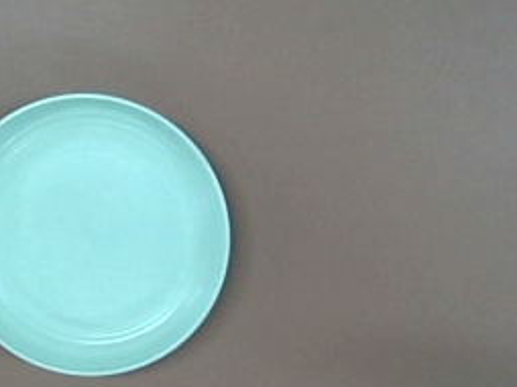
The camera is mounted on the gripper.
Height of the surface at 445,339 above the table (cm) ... 0.0
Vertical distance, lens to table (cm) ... 56.9
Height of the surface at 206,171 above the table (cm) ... 2.4
